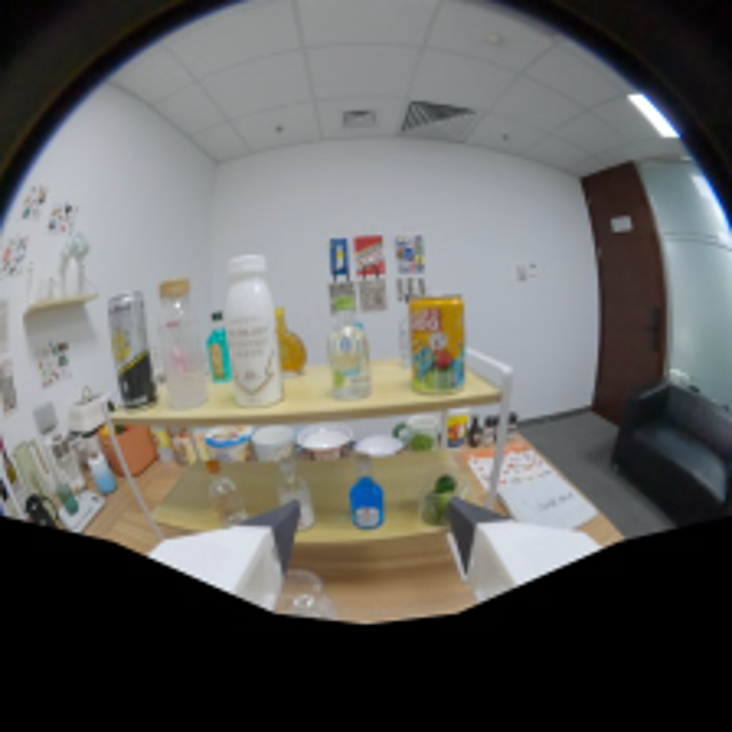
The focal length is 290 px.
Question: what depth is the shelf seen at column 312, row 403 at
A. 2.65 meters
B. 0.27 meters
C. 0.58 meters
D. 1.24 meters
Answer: B

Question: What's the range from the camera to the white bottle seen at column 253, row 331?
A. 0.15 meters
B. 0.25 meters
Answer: B

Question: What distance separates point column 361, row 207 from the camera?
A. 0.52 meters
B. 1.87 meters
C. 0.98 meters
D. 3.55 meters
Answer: B

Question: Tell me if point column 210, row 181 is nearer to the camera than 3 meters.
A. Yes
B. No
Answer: A

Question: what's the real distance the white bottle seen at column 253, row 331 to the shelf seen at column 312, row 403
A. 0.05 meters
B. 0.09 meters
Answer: B

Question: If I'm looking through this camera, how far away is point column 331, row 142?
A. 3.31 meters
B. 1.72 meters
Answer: B

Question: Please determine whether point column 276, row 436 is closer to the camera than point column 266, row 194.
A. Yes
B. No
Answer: A

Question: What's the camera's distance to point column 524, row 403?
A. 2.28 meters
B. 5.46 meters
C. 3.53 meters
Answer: A

